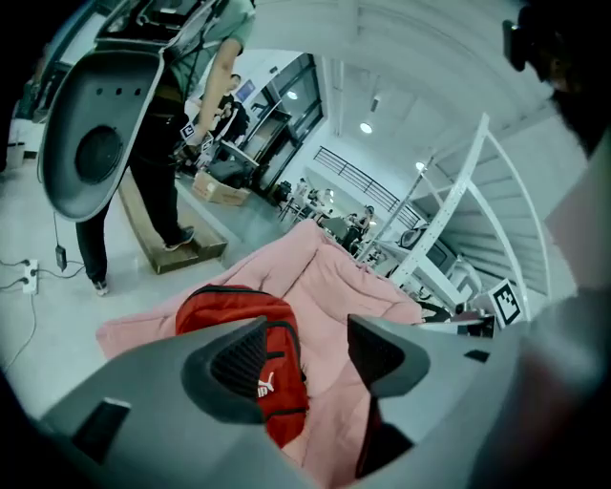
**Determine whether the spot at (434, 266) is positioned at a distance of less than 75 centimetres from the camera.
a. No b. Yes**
b.

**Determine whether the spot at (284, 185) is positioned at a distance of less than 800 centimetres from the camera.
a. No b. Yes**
b.

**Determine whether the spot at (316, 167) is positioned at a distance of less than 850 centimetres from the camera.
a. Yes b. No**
a.

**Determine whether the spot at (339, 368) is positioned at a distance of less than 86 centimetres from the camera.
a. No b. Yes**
b.

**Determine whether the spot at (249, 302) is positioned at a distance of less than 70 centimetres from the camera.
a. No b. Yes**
b.

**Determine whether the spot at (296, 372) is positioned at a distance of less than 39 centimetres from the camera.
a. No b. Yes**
b.

